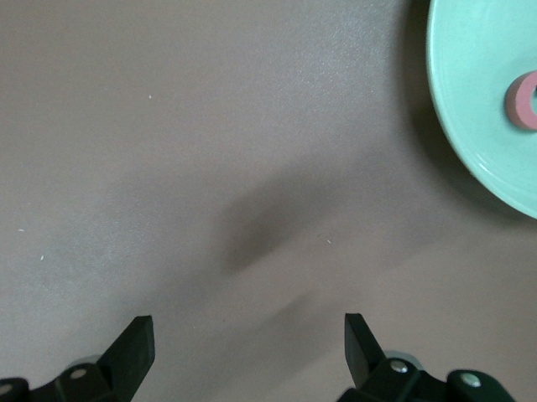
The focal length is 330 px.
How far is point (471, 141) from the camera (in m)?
0.17
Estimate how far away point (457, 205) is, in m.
0.19
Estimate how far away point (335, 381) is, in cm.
21.4
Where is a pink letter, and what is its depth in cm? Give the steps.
Pixel: (523, 100)
Opposite edges: (520, 76), (520, 128)
Apparent span = 128 - 76 = 52 px
Physical span ~ 2.8 cm
Depth = focal length * physical span / apparent span = 330 * 2.8 / 52 = 17.8 cm
